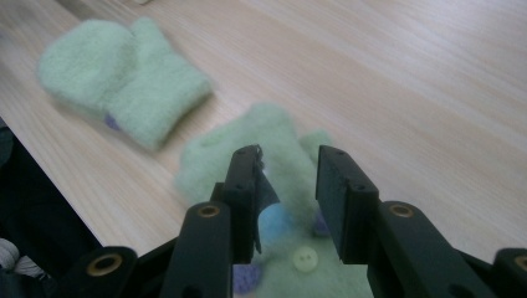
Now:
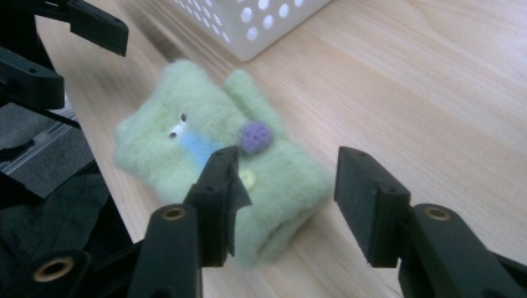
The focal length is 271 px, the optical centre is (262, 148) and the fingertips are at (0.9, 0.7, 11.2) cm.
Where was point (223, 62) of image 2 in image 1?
[120, 6]
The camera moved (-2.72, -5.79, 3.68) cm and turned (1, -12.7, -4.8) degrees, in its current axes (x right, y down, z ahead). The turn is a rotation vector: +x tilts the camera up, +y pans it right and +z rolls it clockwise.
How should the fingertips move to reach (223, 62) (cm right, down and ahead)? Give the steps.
Match in image 1: (120, 6)
Lens distortion: small
Without the rotation = (120, 6) rotated by (-1, 12.7, 4.8) degrees = (201, 15)
Parallax in y = 15 - 62 = -47 px
Pixels from centre = 15 - 148 = -133 px
Depth = (focal length * move down - pixels from centre * move ahead) / parallax = (271 * (-5.79) - (-133) * 3.68) / (-47) = (-1569.09 - (-489.44)) / (-47) = -1079.65 / (-47) = 23.0 cm
Right of the camera = (x - centre x) * depth / focal length = (223 - 262) * 23.0 / 271 = -3.3 cm
Down from the camera = (y - centre y) * depth / focal length = (62 - 148) * 23.0 / 271 = -7.3 cm
From the fingertips = (right, down, depth) - fingertips = (-3.3, -7.3, 23.0) - (0.9, 0.7, 11.2) = (-4.2, -8.0, 11.8) cm
Between the fingers? no
